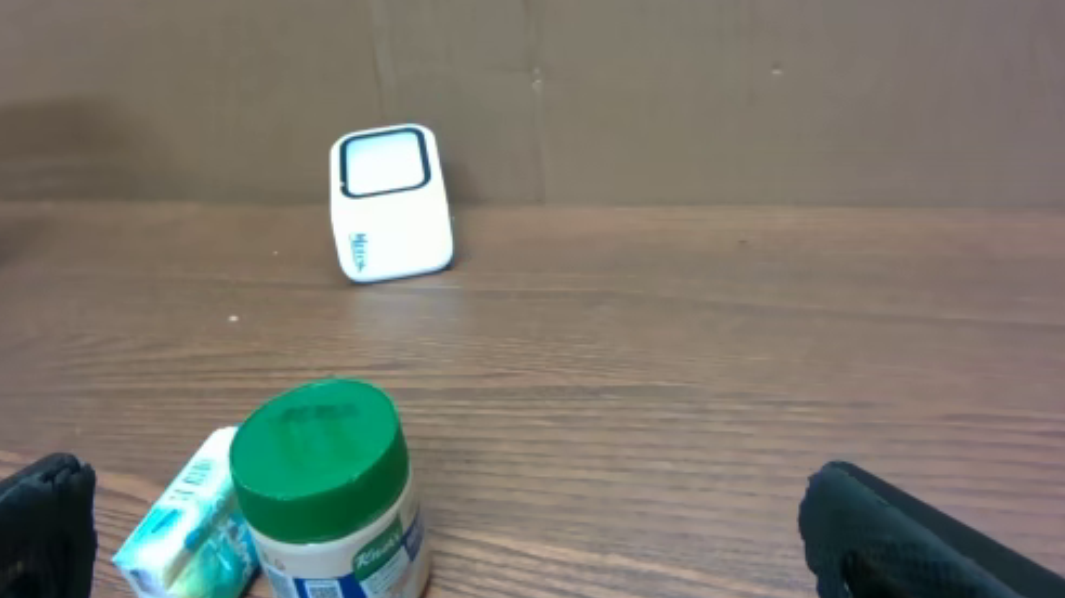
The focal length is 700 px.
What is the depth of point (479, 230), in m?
0.619
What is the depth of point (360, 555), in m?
0.253
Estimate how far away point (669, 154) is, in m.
0.600
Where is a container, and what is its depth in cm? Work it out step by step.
Pixel: (319, 449)
Opposite edges: (252, 531), (415, 488)
Apparent size = sqrt((415 - 252)**2 + (531 - 488)**2) = 169 px
Actual size ~ 6.1 cm
Distance from the camera = focal length * actual size / apparent size = 700 * 6.1 / 169 = 25.3 cm
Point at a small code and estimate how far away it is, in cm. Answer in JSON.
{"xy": [325, 590], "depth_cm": 25.7}
